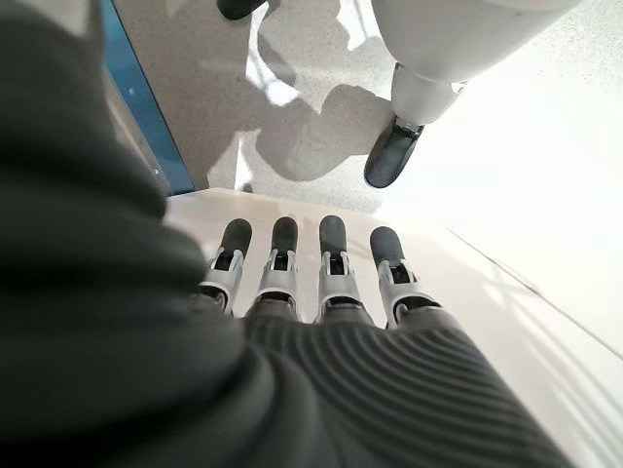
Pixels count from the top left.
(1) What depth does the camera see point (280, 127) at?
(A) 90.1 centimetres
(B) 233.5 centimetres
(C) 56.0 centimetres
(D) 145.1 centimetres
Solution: (C) 56.0 centimetres
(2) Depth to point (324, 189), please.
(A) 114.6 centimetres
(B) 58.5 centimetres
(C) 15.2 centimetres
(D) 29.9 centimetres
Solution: (B) 58.5 centimetres
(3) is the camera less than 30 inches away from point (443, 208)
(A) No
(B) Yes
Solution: (B) Yes
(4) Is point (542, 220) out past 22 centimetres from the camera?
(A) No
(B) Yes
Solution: (B) Yes
